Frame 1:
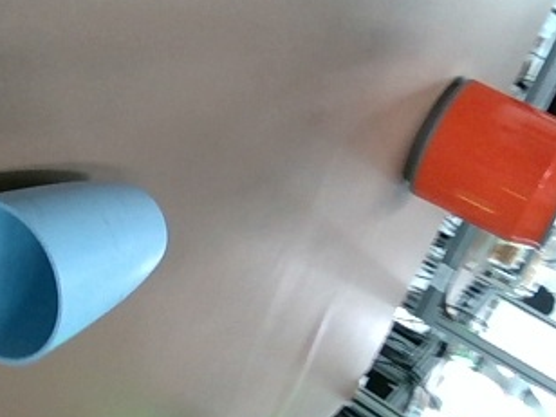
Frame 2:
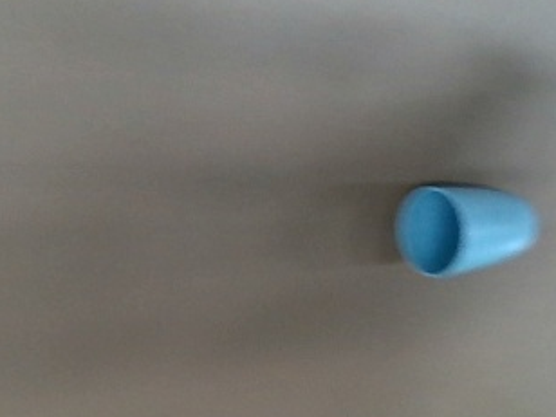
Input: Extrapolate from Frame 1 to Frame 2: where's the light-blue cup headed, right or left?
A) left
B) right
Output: B) right
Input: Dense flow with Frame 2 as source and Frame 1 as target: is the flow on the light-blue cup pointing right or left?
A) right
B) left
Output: B) left
